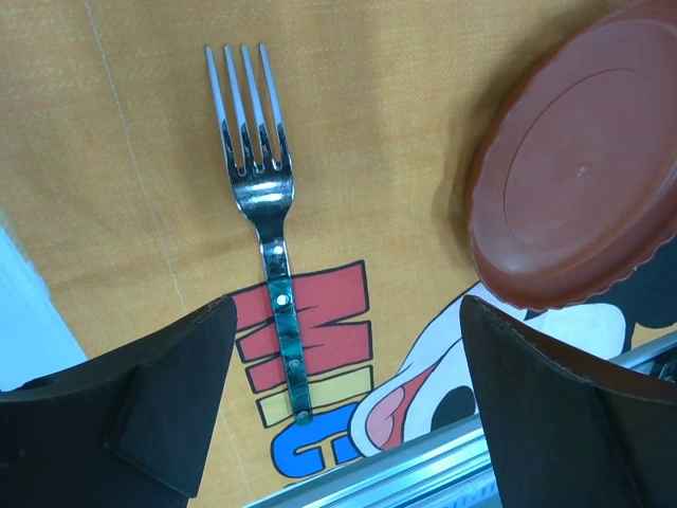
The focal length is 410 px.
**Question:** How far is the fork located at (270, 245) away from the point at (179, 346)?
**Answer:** 3.5 inches

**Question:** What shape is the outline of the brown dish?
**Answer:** Round, with a scalloped rim

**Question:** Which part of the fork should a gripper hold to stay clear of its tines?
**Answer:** Its handle

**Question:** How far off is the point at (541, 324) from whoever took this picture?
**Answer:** 12.2 inches

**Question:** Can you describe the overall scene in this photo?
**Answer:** A metal fork with a dark green handle lies on a yellow-orange surface printed with cartoon artwork, with a reddish-brown plastic-looking dish at the upper right. Two dark gripper fingers reach in from the bottom corners. A metallic rail runs along the lower right, and a light blue area shows at the left edge.

